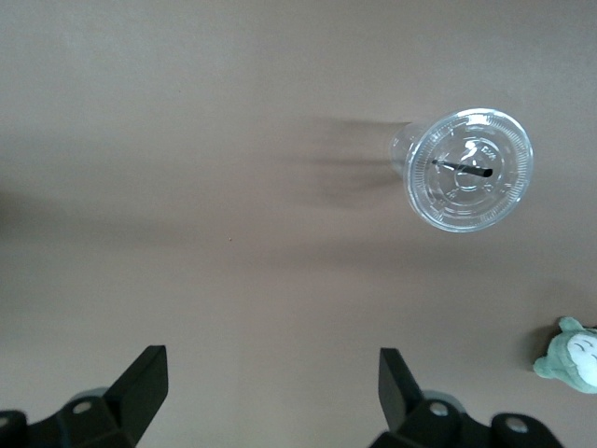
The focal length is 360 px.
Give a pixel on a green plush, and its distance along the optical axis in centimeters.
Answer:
(571, 359), 45.0 centimeters

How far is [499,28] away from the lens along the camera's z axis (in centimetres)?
37.4

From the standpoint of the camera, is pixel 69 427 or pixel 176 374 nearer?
pixel 69 427

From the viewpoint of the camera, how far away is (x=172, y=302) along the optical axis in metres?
0.47

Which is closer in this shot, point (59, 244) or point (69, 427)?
point (69, 427)

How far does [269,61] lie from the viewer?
38.1 cm

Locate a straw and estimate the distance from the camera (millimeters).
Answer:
(466, 168), 278 millimeters

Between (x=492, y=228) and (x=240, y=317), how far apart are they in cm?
34.5

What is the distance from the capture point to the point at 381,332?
0.49 metres

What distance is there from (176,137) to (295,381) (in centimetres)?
36.8

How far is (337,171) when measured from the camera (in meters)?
0.42

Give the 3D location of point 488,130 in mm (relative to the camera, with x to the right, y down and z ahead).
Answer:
(142, -72, 271)

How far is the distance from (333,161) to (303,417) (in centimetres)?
38.7

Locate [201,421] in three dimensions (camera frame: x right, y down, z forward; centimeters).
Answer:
(-15.0, 29.7, 54.3)

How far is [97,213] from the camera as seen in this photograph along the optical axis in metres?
0.43

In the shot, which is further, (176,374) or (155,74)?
(176,374)

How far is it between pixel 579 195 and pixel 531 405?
1.076 feet

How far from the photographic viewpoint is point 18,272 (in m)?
0.46

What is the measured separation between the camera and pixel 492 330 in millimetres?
498
